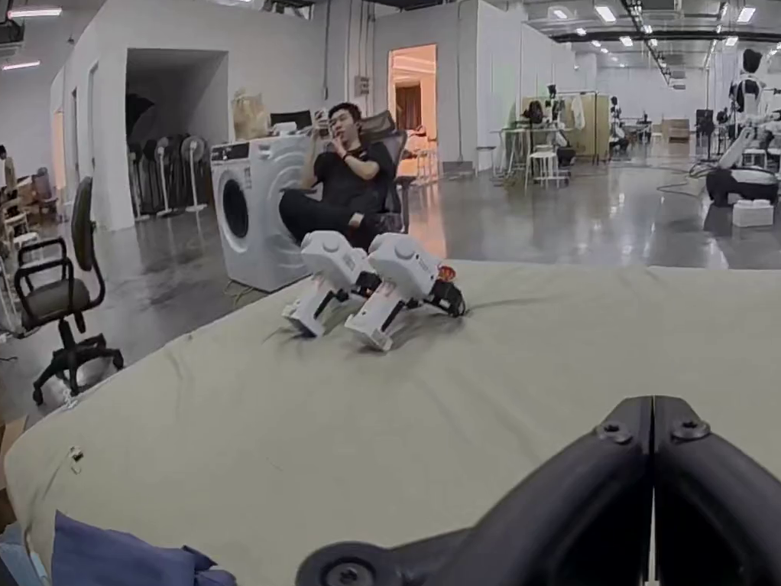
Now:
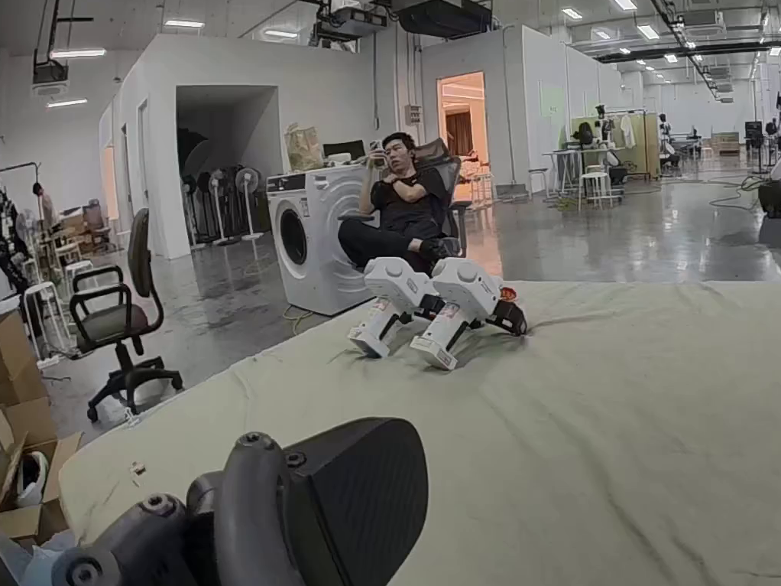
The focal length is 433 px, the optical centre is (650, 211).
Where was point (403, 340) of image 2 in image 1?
[338, 318]
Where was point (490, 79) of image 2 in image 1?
[442, 52]
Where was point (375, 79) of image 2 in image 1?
[326, 47]
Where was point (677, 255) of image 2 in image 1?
[622, 239]
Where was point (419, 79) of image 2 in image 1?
[371, 49]
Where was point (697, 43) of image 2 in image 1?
[653, 28]
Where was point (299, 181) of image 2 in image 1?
[243, 151]
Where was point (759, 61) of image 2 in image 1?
[714, 50]
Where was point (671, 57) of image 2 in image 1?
[626, 40]
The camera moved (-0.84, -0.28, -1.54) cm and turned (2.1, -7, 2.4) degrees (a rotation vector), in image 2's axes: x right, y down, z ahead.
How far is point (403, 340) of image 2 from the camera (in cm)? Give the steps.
In image 1: (338, 318)
Lens distortion: too large to triangulate
Estimated depth ≈ 76.5 cm
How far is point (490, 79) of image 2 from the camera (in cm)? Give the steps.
In image 1: (442, 52)
Lens distortion: too large to triangulate
Estimated depth ≈ 670.0 cm
